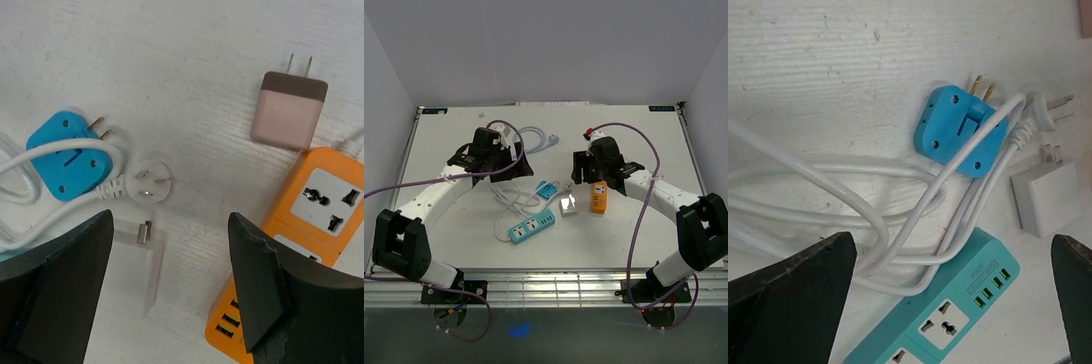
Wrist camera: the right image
Robot, how far forward along the approach axis is the teal power strip at (935, 335) from your fingertips in centimetres? Leave out the unit. -> 2.1
Is the gripper to the left of the teal power strip at (935, 335) in the image? Reply YES or NO. -> NO
